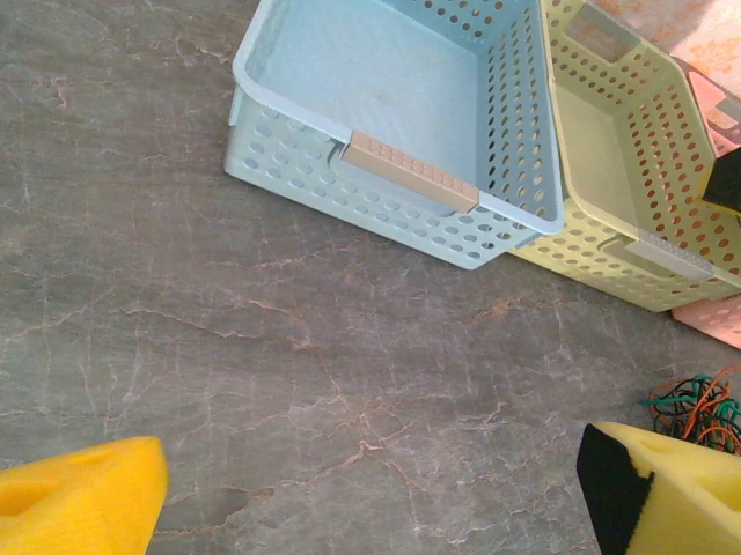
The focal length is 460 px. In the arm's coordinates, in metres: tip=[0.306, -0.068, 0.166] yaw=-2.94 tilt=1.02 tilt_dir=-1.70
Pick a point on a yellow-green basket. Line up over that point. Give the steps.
Yellow-green basket: pixel (639, 242)
Where the gripper would land: (224, 487)
Offset right in the image ≈ 0.238 m
Offset up in the image ≈ 0.151 m
Image right, in the arm's axes = (cos(yaw), sin(yaw)) = (cos(-2.94), sin(-2.94)) = (-0.980, -0.200)
Image up, in the arm's axes = (-sin(yaw), cos(yaw)) = (0.200, -0.980)
Move = offset right × image right + offset up × image up = 0.238 × (-0.980, -0.200) + 0.151 × (0.200, -0.980) = (-0.203, -0.196) m
Target = tip + move = (0.306, -0.068) + (-0.203, -0.196) = (0.103, -0.264) m
Length of the move = √((-0.203)² + (-0.196)²) = 0.282 m
Lined up already (within 0.02 m)? 0.282 ≥ 0.02, so no
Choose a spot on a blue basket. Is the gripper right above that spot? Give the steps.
Blue basket: pixel (397, 116)
Where the gripper would land: (224, 487)
Offset right in the image ≈ 0.101 m
Offset up in the image ≈ 0.283 m
Image right, in the arm's axes = (cos(yaw), sin(yaw)) = (cos(-2.94), sin(-2.94)) = (-0.980, -0.200)
Image up, in the arm's axes = (-sin(yaw), cos(yaw)) = (0.200, -0.980)
Move = offset right × image right + offset up × image up = 0.101 × (-0.980, -0.200) + 0.283 × (0.200, -0.980) = (-0.042, -0.298) m
Target = tip + move = (0.306, -0.068) + (-0.042, -0.298) = (0.264, -0.366) m
Length of the move = √((-0.042)² + (-0.298)²) = 0.301 m
Lined up (within 0.02 m)? 0.301 ≥ 0.02, so no
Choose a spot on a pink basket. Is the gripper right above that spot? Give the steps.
Pink basket: pixel (716, 318)
Where the gripper would land: (224, 487)
Offset right in the image ≈ 0.409 m
Offset up in the image ≈ 0.144 m
Image right, in the arm's axes = (cos(yaw), sin(yaw)) = (cos(-2.94), sin(-2.94)) = (-0.980, -0.200)
Image up, in the arm's axes = (-sin(yaw), cos(yaw)) = (0.200, -0.980)
Move = offset right × image right + offset up × image up = 0.409 × (-0.980, -0.200) + 0.144 × (0.200, -0.980) = (-0.372, -0.223) m
Target = tip + move = (0.306, -0.068) + (-0.372, -0.223) = (-0.066, -0.291) m
Length of the move = √((-0.372)² + (-0.223)²) = 0.434 m
Lined up (within 0.02 m)? 0.434 ≥ 0.02, so no
